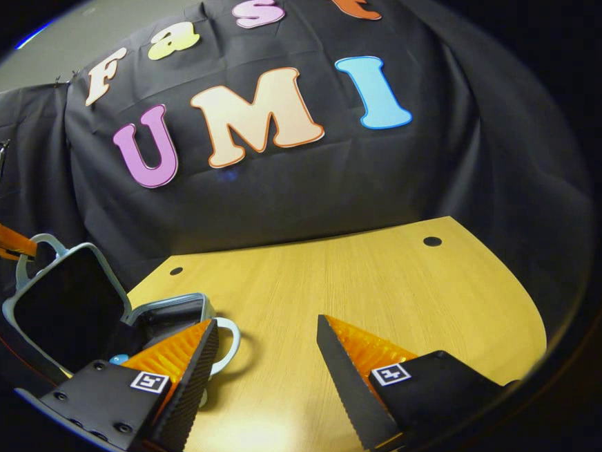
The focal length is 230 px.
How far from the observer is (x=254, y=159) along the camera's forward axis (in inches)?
26.33

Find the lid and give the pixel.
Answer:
(63, 311)

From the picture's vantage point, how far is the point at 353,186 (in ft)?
2.28

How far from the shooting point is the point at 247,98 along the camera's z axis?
23.47 inches

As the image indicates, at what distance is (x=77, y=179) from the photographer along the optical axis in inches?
27.08

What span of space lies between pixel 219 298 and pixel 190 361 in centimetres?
50.5

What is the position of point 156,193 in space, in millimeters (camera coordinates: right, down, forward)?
(-550, -145, 720)

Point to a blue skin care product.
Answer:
(119, 359)

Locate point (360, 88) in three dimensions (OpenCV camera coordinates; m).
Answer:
(0.215, -0.496, 0.575)

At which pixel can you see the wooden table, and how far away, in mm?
[373, 297], 459 mm

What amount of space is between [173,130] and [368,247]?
2.615 feet

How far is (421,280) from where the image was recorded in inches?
18.53

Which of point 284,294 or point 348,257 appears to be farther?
point 348,257

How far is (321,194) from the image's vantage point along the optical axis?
70.8cm

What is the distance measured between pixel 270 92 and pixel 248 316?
72.8 centimetres

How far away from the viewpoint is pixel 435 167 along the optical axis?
2.171 feet

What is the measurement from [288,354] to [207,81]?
0.91 m

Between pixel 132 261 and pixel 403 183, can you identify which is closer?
pixel 403 183

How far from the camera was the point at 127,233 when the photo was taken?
0.80 m

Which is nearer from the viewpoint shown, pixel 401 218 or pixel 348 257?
pixel 348 257
